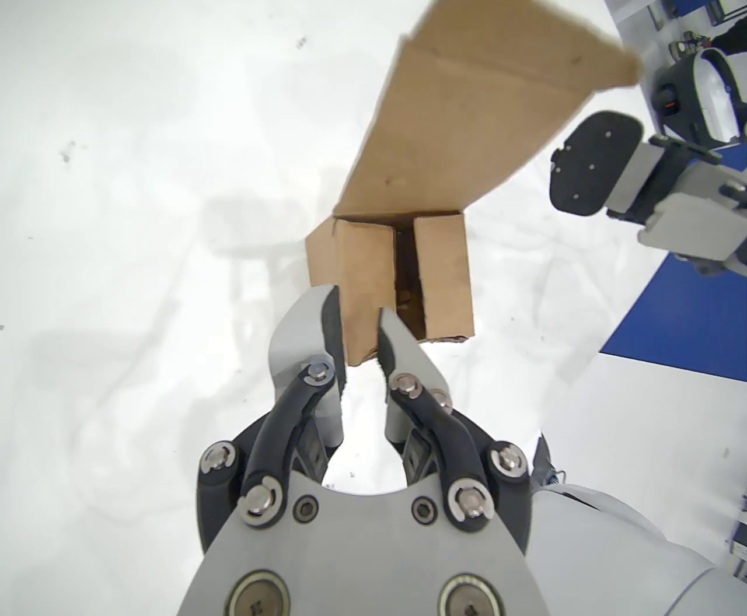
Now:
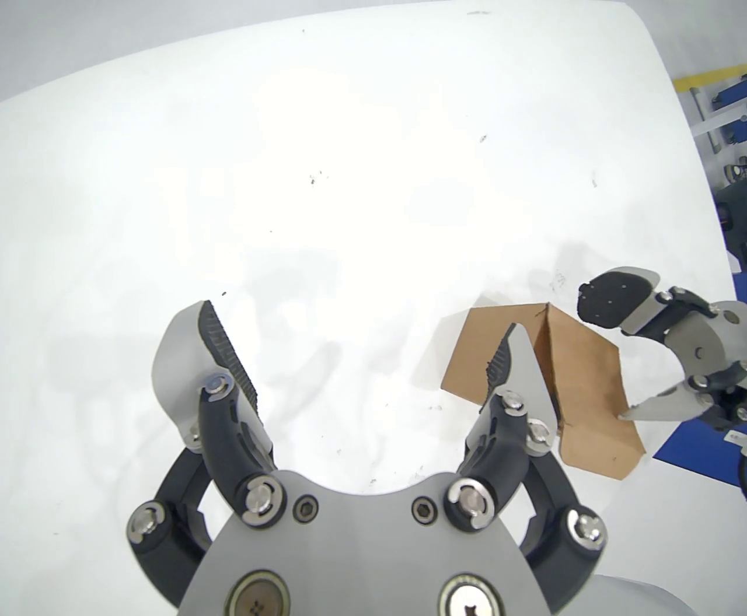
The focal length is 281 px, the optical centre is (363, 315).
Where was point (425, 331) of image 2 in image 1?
[271, 307]
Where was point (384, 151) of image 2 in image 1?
[157, 91]
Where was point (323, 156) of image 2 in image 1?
[72, 120]
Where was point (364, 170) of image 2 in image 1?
[133, 123]
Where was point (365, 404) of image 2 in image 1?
[215, 406]
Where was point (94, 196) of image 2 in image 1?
out of view
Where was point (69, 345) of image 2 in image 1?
out of view
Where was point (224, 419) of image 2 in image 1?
on the gripper
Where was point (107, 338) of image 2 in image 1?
out of view
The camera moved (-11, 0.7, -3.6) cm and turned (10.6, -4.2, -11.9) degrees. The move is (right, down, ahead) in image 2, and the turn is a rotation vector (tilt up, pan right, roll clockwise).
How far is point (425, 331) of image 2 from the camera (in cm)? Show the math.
Match in image 1: (271, 307)
Lens distortion: small
Corrected for the turn = (271, 307) rotated by (-10.6, 4.2, 11.9) degrees = (291, 342)
Shift in x = 291 - 425 = -134 px
Pixels from centre = 291 - 363 = -72 px
Depth = (focal length * move right - pixels from centre * move ahead) / shift = (281 * (-11) - (-72) * (-3.6)) / (-134) = (-3091 - 259.2) / (-134) = -3350.2 / (-134) = 25.0 cm
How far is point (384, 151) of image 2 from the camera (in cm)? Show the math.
Match in image 1: (157, 91)
Lens distortion: too large to triangulate
Depth ~ 23.9 cm
